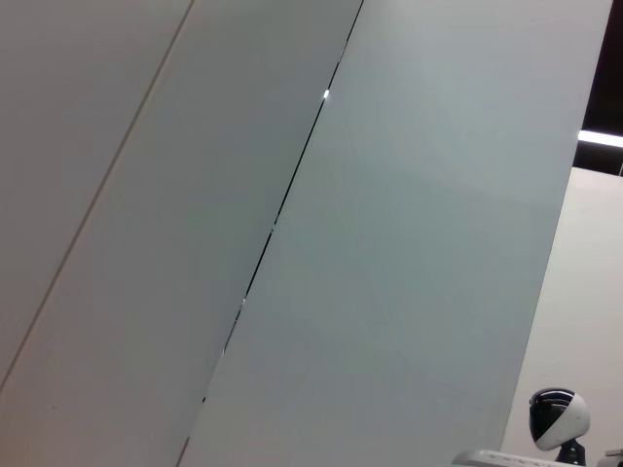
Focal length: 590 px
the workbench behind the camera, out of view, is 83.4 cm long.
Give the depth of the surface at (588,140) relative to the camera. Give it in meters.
3.739
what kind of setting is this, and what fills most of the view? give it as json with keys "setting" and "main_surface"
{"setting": "indoors", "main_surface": "large pale flat panels"}
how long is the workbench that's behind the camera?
the workbench is 83.4 cm long.
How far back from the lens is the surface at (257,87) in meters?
0.749
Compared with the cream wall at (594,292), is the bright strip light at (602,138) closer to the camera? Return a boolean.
false
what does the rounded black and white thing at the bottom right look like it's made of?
glossy plastic, by the look of it
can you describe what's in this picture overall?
big, pale flat panels fill most of the view, with a thin dark gap running diagonally between two of them. on the right there's a whitish surface with a dark area and a bright strip above it. a rounded black and white object on a dark stand pokes up near the bottom right corner.
